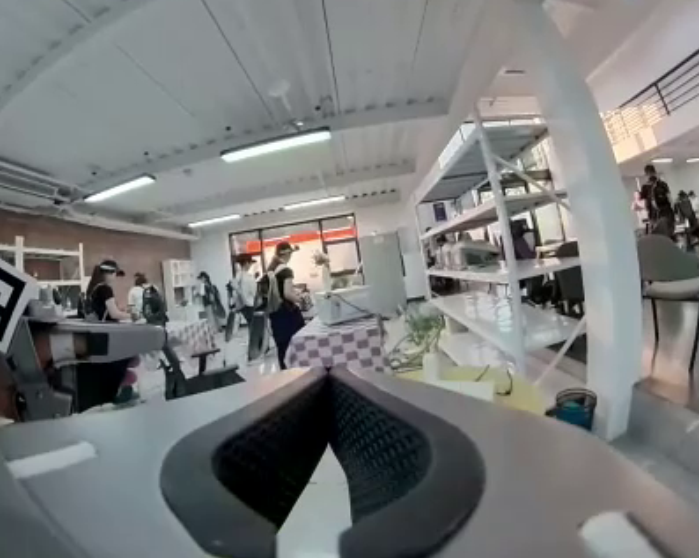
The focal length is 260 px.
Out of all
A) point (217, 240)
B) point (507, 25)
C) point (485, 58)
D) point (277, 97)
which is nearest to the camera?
point (507, 25)

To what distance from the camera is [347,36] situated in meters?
1.471

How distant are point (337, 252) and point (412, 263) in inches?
63.87

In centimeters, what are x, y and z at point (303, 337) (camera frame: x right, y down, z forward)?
(-32.1, 41.8, 188.4)

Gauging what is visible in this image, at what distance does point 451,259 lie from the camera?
251.0cm

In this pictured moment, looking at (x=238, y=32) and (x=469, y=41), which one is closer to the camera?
(x=238, y=32)

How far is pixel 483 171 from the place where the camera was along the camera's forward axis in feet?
6.961

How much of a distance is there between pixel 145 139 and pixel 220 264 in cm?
275.8

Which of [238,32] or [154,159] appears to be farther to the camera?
[154,159]

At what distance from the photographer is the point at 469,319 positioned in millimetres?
2192

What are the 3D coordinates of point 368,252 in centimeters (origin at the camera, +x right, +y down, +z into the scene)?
(40.0, -53.3, 543.7)

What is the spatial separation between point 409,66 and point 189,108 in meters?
2.111

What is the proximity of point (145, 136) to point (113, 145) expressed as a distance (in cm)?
44.0

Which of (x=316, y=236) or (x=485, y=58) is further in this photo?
(x=316, y=236)

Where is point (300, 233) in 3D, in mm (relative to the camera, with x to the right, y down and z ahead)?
(-887, -813, 4671)

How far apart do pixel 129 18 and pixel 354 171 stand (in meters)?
3.876

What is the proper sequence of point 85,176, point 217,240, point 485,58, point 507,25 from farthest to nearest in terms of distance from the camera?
point 217,240
point 85,176
point 485,58
point 507,25

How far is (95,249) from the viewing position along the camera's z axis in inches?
139.56

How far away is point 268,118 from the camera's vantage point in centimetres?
243.1

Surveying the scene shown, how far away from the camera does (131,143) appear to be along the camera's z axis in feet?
7.070

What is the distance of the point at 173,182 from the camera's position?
338.0 centimetres

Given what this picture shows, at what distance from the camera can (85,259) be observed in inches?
131.00

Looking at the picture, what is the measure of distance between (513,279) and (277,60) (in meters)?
2.241
